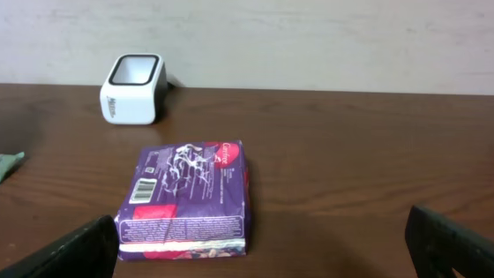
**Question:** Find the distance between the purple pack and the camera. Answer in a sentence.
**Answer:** Its depth is about 9.6 inches.

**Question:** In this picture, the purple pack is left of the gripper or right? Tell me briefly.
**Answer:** Confirmed: left.

